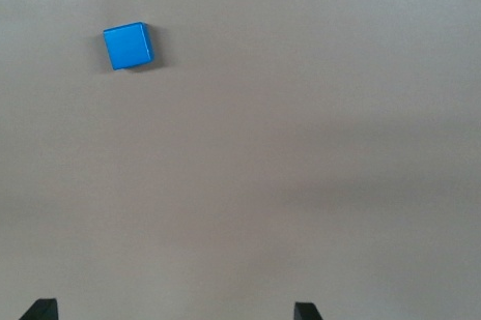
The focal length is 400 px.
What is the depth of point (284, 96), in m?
0.56
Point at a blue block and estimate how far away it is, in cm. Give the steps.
Position in the image: (129, 41)
Endpoints: (124, 25), (133, 66)
Span in the image = √((133 - 124)² + (66 - 25)²) = 42 px
Real span ≈ 5.0 cm
Depth = focal length · real span / span in the image = 400 · 5.0 / 42 = 47.6 cm
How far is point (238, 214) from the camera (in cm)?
61.9
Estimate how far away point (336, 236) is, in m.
0.63
